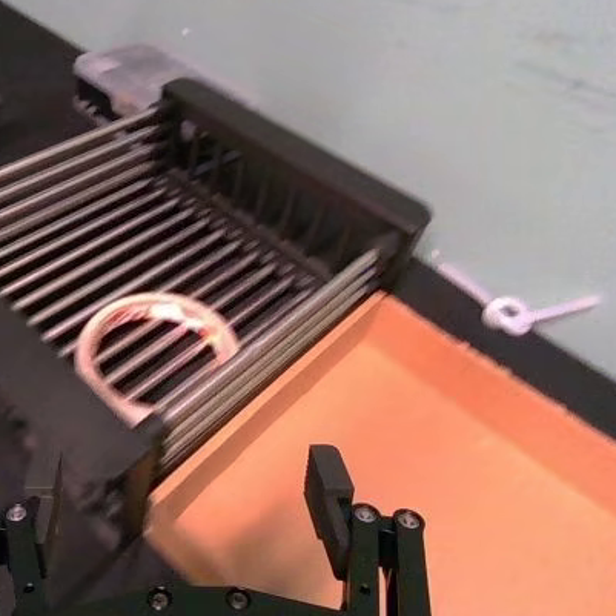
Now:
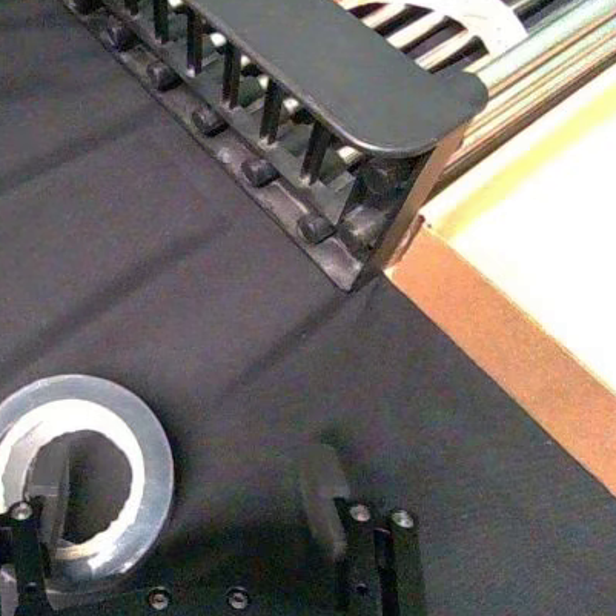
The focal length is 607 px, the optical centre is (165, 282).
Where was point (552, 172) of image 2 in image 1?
[262, 441]
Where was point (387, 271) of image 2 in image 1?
[144, 532]
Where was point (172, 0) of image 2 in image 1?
out of view
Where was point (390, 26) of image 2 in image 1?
[149, 337]
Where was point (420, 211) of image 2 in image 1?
[148, 497]
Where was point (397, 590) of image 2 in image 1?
on the gripper
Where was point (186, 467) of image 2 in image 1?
out of view
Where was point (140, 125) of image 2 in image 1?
out of view
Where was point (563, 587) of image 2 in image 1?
out of view
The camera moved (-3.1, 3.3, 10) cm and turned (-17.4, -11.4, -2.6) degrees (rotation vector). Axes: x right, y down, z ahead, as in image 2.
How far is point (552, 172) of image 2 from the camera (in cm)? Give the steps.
Same point in image 1: (262, 441)
Lens distortion: small
Corrected for the turn = (262, 441) rotated by (17.4, 11.4, 2.6) degrees = (383, 263)
Disparity in x = 383 - 552 = -169 px
Pixels from centre = 383 - 165 = 218 px
Depth = (focal length * move right - pixels from centre * move ahead) / disparity = (607 * (-3.1) - 218 * 10) / (-169) = (-1881.7 - 2180) / (-169) = -4061.7 / (-169) = 24.0 cm
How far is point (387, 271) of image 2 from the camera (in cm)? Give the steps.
Same point in image 1: (144, 532)
Lens distortion: small
Corrected for the turn = (144, 532) rotated by (17.4, 11.4, 2.6) degrees = (257, 338)
Disparity in x = 257 - 387 = -130 px
Pixels from centre = 257 - 165 = 92 px
Depth = (focal length * move right - pixels from centre * move ahead) / disparity = (607 * (-3.1) - 92 * 10) / (-130) = (-1881.7 - 920) / (-130) = -2801.7 / (-130) = 21.6 cm
